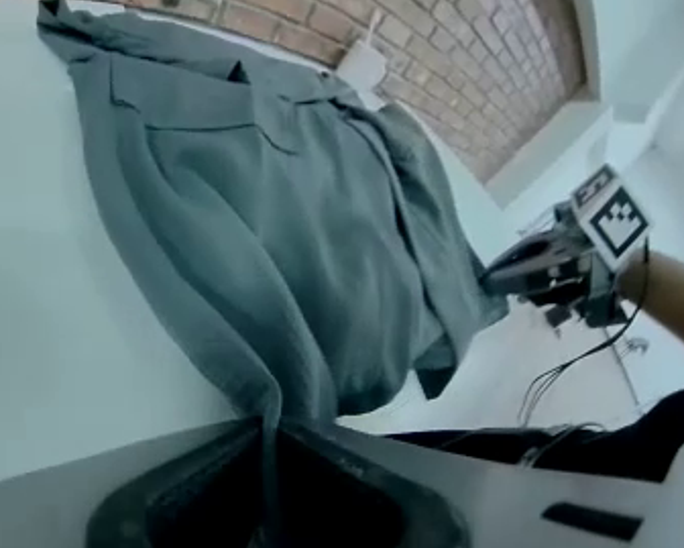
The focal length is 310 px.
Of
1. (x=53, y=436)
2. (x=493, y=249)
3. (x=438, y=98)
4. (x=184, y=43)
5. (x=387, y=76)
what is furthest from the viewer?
(x=438, y=98)

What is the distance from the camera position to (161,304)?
12.9 cm

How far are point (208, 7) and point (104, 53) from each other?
0.352 metres

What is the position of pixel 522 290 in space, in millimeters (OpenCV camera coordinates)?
(202, 18, 336)

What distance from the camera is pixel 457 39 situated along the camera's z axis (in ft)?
2.543

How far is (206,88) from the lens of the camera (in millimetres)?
210

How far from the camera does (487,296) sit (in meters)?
0.360

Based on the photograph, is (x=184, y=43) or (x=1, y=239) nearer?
(x=1, y=239)

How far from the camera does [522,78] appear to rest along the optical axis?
111.8cm

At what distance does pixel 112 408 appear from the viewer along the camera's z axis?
0.300 feet

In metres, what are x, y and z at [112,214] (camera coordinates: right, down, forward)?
(-0.120, -0.033, 0.131)

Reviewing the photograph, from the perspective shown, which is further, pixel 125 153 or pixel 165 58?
pixel 165 58

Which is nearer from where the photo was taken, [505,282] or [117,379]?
[117,379]

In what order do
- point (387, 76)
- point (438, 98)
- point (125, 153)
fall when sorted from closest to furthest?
point (125, 153), point (387, 76), point (438, 98)

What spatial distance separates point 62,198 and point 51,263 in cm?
4.4

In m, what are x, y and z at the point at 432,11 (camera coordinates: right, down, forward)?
(0.265, -0.653, 0.651)

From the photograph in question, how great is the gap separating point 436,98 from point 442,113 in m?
0.098

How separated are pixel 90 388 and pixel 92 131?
0.165 m

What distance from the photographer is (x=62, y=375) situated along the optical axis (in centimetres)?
8.3

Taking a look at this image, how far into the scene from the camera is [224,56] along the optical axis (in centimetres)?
27.8

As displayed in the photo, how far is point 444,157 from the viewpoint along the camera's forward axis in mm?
732

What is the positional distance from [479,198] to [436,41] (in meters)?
0.466

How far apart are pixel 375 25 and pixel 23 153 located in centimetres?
76.6
